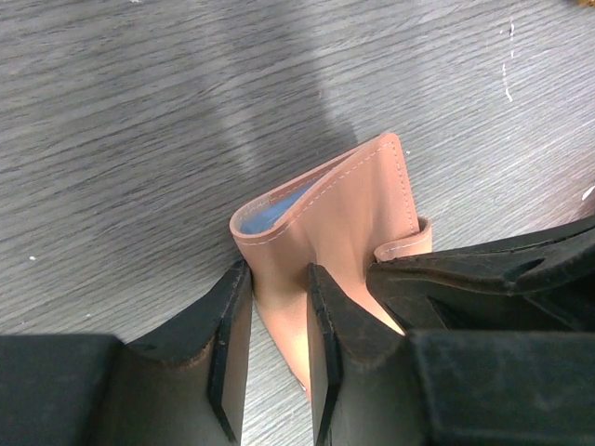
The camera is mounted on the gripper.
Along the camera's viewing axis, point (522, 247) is 10.8 centimeters out.
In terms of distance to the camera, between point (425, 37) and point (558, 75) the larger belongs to point (558, 75).
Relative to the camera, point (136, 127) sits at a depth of 11.7 centimeters.
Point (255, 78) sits 13.1 centimeters from the camera.
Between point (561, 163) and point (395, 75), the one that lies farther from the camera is point (561, 163).
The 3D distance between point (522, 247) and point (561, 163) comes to 17.6 centimeters.
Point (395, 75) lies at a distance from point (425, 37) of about 2.0 centimeters.
